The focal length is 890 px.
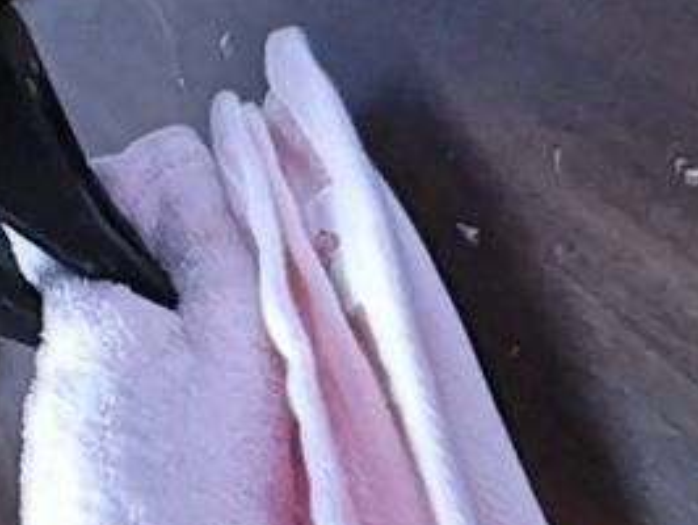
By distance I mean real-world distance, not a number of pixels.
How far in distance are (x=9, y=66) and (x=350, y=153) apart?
2.76 inches

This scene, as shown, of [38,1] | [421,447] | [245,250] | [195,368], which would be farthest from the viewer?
[38,1]

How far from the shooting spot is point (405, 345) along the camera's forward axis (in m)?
0.154

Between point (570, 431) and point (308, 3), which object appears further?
point (308, 3)

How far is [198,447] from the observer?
15.0cm

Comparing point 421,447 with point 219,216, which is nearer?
point 421,447

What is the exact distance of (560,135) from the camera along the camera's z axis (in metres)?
0.164

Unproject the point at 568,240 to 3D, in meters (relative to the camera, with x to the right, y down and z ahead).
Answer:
(0.039, -0.004, 0.157)

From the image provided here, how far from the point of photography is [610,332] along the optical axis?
0.146 meters

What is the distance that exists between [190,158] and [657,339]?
122 millimetres

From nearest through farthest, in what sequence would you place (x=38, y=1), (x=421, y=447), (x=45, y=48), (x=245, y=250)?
(x=421, y=447) → (x=245, y=250) → (x=45, y=48) → (x=38, y=1)

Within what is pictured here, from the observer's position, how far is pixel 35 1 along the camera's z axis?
0.425 meters

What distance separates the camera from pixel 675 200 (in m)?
0.143

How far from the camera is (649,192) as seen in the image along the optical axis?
0.147 m

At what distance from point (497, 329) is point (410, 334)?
0.019 m

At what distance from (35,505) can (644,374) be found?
0.365 ft

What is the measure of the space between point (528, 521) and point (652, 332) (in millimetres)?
37

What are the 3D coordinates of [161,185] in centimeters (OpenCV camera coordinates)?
(-4.5, -1.9, 20.9)

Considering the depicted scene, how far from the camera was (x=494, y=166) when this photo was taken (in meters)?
0.174

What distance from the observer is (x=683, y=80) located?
0.147 metres

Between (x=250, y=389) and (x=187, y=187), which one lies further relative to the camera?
(x=187, y=187)

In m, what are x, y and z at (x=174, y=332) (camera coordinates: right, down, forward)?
(-0.034, 0.013, 0.173)
